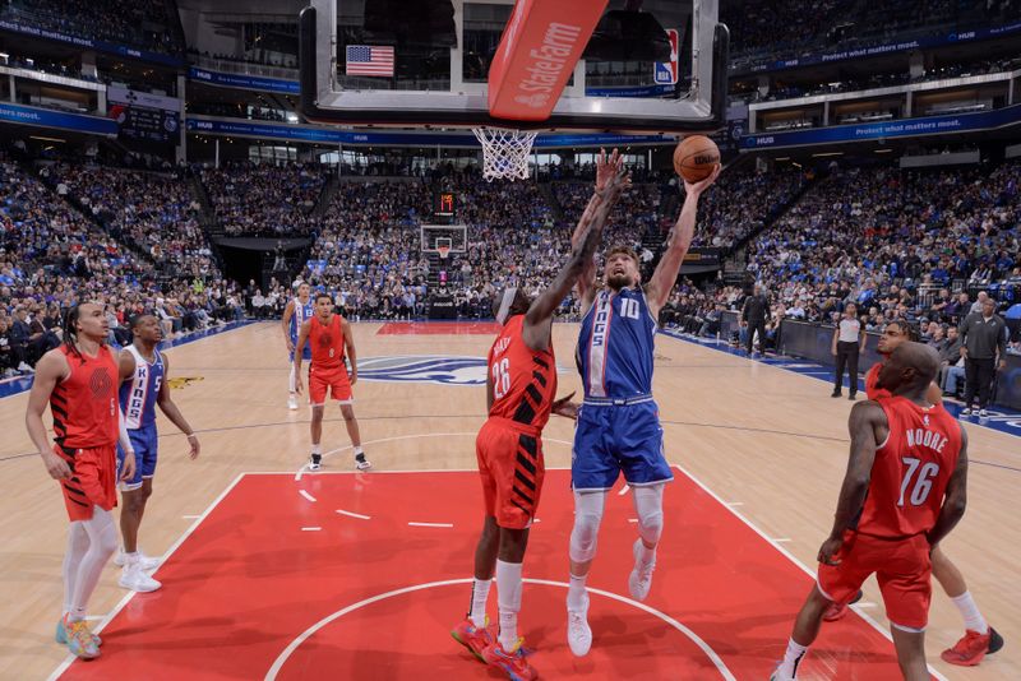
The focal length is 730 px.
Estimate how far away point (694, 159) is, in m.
4.492
